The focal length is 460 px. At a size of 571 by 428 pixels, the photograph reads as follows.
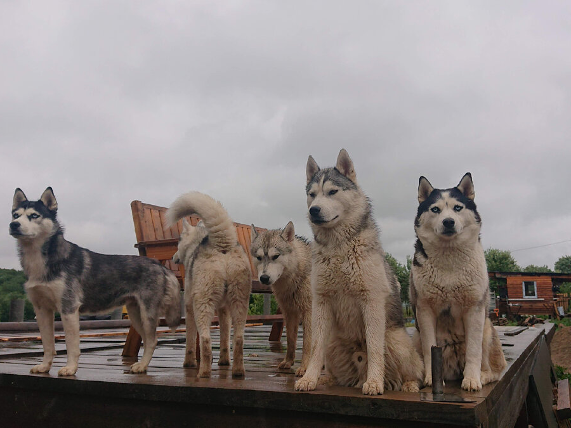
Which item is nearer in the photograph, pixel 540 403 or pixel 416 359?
pixel 416 359

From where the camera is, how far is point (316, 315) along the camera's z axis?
2790 millimetres

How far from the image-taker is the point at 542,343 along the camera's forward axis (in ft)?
25.5

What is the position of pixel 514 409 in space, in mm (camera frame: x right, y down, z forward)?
(1773, 1522, 3471)

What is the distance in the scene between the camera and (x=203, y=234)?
4296 mm

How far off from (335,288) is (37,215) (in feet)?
7.39

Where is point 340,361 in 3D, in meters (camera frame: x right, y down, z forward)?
(0.34, 0.92, 2.86)

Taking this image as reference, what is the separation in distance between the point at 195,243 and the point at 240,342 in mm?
1317

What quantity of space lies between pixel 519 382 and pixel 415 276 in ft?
6.38

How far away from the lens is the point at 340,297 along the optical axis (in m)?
2.78

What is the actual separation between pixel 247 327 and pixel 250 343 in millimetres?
5531

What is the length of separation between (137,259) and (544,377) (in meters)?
6.20

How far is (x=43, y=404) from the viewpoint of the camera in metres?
3.50

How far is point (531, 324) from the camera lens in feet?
51.1

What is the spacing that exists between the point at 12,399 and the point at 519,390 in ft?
13.6

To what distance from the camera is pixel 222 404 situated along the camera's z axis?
2784mm

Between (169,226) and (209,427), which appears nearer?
(209,427)

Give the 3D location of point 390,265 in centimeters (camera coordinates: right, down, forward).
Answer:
(72, 35, 311)

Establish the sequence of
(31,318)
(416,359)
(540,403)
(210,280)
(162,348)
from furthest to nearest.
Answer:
(31,318), (162,348), (540,403), (210,280), (416,359)

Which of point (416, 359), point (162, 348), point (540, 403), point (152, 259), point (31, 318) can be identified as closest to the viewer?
point (416, 359)

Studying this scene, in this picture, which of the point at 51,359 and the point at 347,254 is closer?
the point at 347,254

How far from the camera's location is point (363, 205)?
292 centimetres

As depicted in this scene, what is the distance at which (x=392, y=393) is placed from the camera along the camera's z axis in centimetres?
245
